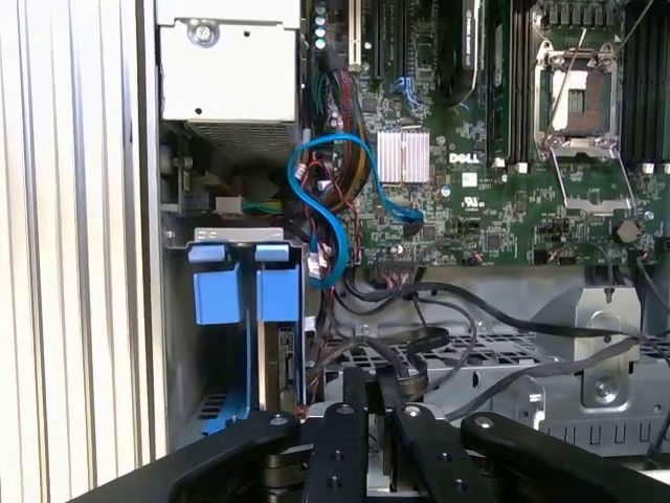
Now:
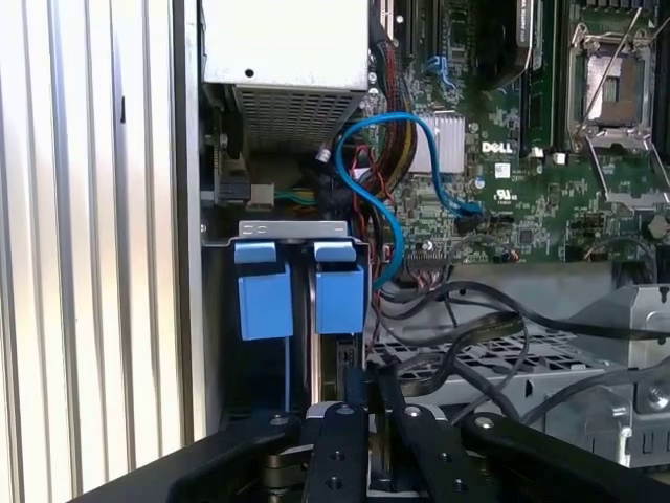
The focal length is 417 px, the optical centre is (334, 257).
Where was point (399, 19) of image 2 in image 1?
[367, 45]
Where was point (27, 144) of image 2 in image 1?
[52, 162]
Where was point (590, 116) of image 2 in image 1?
[556, 127]
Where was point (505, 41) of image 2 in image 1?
[455, 64]
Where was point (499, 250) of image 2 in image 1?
[467, 254]
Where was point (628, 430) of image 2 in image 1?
[541, 414]
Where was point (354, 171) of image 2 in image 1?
[315, 183]
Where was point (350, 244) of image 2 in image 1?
[286, 247]
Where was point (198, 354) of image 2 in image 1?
[158, 334]
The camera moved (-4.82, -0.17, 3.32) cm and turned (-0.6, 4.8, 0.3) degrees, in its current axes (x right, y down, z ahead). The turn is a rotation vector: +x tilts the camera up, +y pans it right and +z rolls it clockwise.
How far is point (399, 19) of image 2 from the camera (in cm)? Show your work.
Same point in image 1: (367, 45)
Lens distortion: small
Corrected for the turn = (367, 45) rotated by (0.6, -4.8, -0.3) degrees = (331, 40)
Parallax in x = 331 − 399 = -68 px
Pixels from centre = 331 − 334 = -3 px
Depth = (focal length × move right − pixels from centre × move ahead) ÷ parallax = (417 × (-4.82) − (-3) × 3.32) ÷ (-68) = (-2009.94 − (-9.96)) ÷ (-68) = -1999.98 ÷ (-68) = 29.4 cm
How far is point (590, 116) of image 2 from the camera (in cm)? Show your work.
Same point in image 1: (556, 127)
Lens distortion: small
Corrected for the turn = (556, 127) rotated by (0.6, -4.8, -0.3) degrees = (513, 126)
Parallax in x = 513 − 590 = -77 px
Pixels from centre = 513 − 334 = 179 px
Depth = (focal length × move right − pixels from centre × move ahead) ÷ parallax = (417 × (-4.82) − 179 × 3.32) ÷ (-77) = (-2009.94 − 594.28) ÷ (-77) = -2604.22 ÷ (-77) = 33.8 cm
